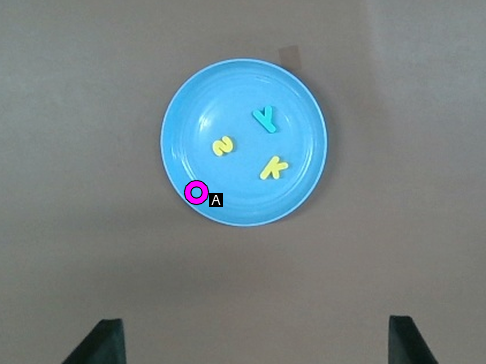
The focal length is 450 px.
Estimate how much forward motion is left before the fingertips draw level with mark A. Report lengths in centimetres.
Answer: Mark A is 38.3 cm ahead.
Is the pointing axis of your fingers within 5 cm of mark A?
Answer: no
